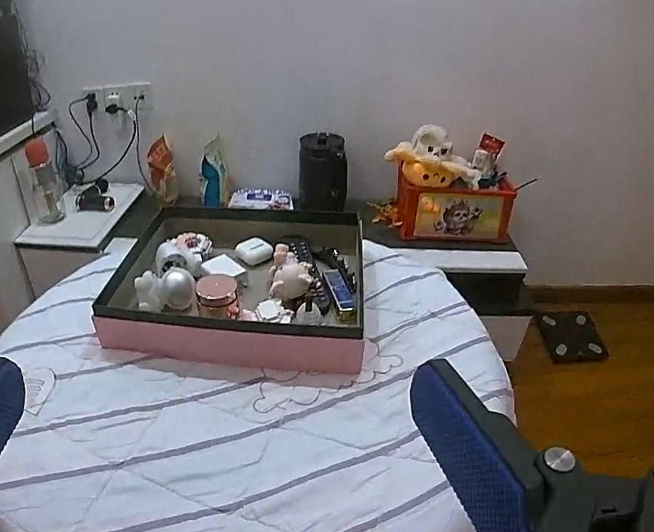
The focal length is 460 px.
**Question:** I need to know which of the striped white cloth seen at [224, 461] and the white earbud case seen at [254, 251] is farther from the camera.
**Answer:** white earbud case

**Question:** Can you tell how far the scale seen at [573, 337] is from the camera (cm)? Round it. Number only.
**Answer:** 153

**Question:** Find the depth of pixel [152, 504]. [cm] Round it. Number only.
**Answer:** 32

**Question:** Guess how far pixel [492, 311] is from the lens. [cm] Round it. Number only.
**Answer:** 126

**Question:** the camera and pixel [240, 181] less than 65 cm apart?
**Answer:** no

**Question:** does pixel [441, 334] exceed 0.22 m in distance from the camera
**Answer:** yes

